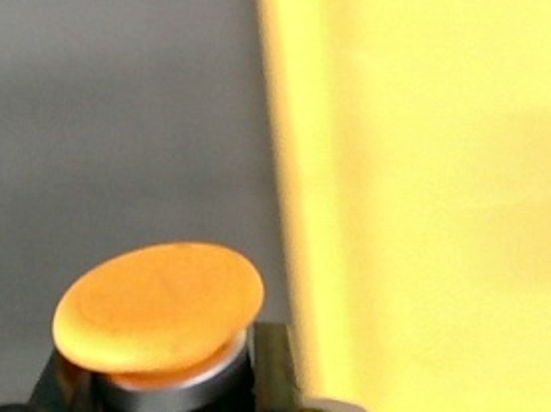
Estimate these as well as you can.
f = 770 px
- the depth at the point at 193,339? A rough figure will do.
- 14 cm
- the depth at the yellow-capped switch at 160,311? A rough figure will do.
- 14 cm
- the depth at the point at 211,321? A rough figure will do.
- 14 cm
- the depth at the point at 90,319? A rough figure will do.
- 14 cm
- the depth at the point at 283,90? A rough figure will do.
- 33 cm
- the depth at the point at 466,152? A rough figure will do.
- 36 cm
